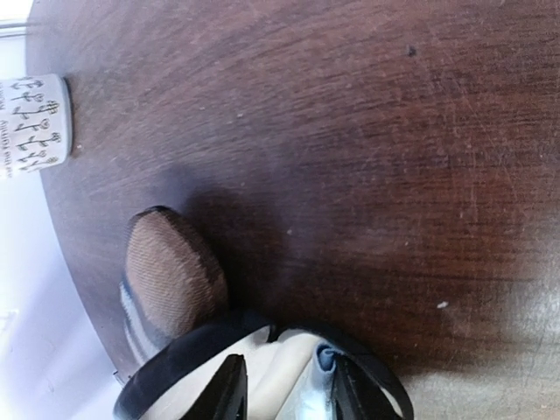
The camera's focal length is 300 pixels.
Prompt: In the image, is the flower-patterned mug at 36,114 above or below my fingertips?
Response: Above.

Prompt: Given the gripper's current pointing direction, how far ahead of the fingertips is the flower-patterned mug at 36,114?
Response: Approximately 0.124 metres.

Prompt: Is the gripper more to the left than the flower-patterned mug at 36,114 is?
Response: No.

